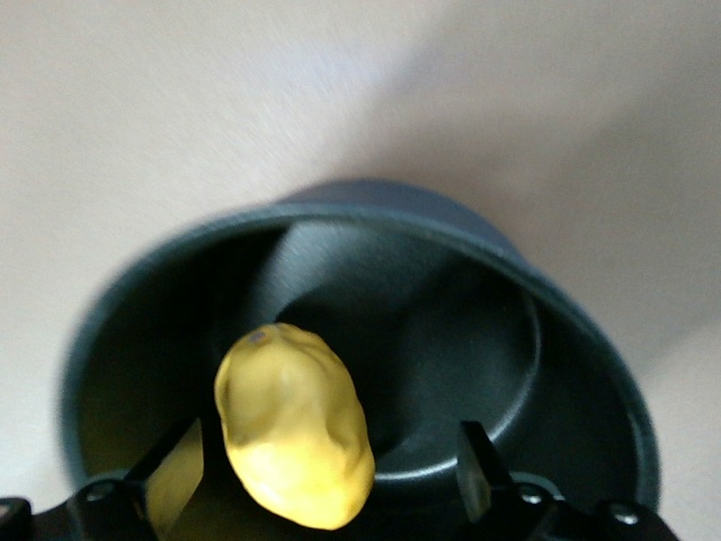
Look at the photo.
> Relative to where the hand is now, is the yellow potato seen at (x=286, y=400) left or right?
Should be left.
